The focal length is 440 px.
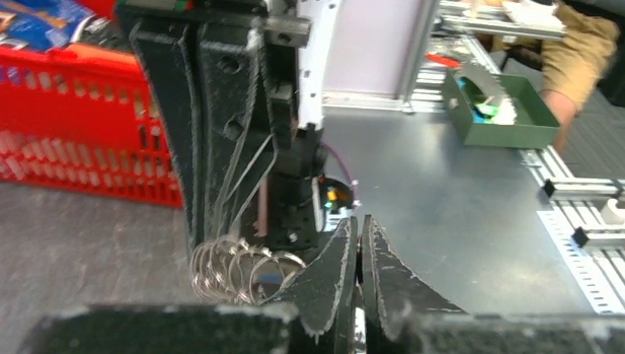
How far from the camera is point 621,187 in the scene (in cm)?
74.0

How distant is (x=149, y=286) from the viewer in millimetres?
553

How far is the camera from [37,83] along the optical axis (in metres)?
0.495

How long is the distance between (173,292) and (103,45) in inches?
13.96

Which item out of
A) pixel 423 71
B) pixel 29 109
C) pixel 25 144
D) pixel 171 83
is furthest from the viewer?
pixel 423 71

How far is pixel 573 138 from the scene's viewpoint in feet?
7.671

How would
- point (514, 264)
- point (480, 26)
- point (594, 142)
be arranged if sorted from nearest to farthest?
point (514, 264)
point (480, 26)
point (594, 142)

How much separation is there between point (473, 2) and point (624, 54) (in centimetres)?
211.2

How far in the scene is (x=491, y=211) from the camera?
2.306 feet

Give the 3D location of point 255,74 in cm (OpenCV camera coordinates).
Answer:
(-2.3, -4.3, 18.6)

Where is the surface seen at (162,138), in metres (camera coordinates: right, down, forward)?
(-0.173, -0.045, 0.535)

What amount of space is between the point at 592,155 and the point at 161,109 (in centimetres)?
256.9

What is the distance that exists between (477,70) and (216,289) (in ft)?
2.782

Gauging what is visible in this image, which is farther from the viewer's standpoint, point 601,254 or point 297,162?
point 601,254

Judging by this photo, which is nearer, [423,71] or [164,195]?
[164,195]

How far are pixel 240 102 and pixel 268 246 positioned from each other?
43.2cm

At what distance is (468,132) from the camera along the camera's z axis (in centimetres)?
80.6

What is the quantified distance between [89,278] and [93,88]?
0.225 metres

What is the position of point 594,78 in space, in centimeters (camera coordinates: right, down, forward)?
(99.2, -34.8, 142.5)

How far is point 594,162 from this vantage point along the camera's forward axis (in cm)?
217.7

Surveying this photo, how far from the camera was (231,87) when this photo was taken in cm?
18.9

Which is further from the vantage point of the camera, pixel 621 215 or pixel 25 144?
pixel 621 215

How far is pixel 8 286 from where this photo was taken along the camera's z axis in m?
0.537
